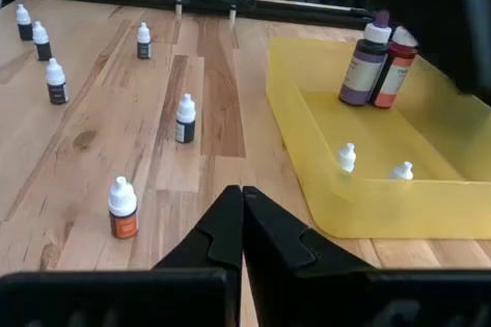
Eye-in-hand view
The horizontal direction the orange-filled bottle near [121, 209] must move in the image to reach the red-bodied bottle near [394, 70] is right.
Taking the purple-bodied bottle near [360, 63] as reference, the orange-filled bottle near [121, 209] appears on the left side in the photo.
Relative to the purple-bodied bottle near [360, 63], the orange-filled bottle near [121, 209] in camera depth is closer.
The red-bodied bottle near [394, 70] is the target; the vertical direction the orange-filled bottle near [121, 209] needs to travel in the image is up.
